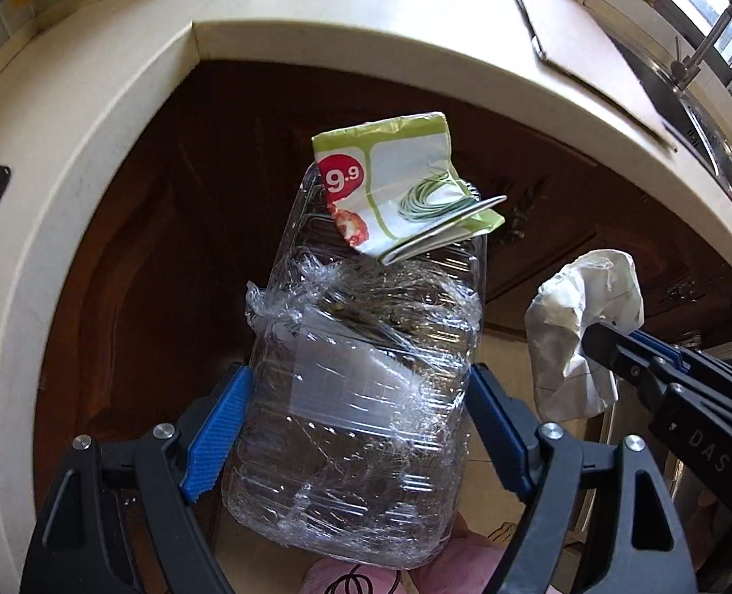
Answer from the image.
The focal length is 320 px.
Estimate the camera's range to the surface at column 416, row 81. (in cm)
19.9 cm.
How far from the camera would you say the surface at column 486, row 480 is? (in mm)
874 mm.
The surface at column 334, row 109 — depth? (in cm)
24.9 cm.
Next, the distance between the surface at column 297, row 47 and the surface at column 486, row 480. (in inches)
44.9 in.
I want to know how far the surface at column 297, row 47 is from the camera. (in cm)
18.7 cm.
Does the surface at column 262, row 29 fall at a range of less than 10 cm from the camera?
No.
